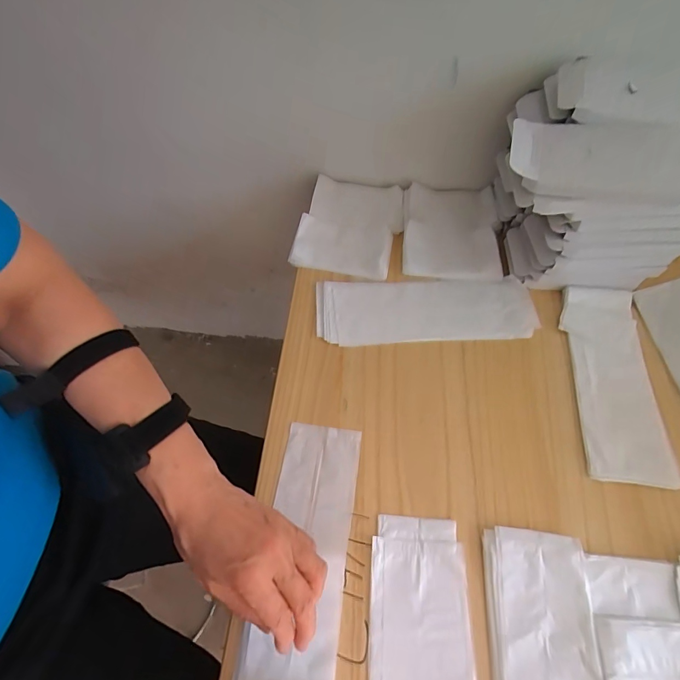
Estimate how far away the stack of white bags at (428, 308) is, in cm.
51.0
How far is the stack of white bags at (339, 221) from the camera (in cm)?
56.8
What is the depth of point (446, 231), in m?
0.549
